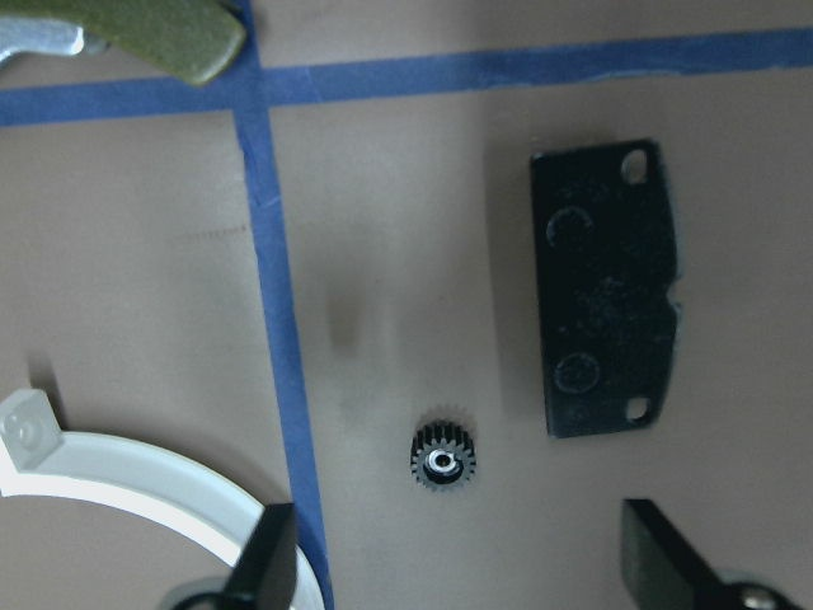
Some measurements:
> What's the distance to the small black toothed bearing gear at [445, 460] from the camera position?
Around 19.8 cm.
